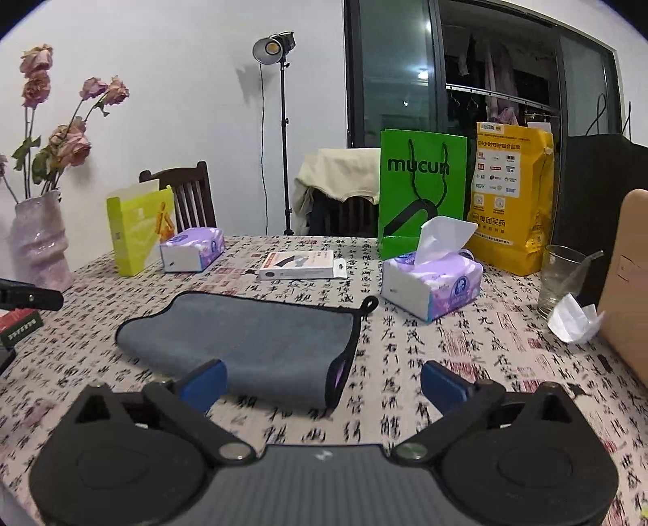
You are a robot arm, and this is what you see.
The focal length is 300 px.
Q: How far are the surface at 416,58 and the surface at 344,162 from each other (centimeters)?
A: 115.4 cm
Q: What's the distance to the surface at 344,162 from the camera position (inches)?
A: 52.5 in
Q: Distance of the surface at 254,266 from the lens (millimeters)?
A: 597 mm
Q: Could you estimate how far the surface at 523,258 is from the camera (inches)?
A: 20.1 in
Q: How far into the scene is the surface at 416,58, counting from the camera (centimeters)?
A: 154.2 cm
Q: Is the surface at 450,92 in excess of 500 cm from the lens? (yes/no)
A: No
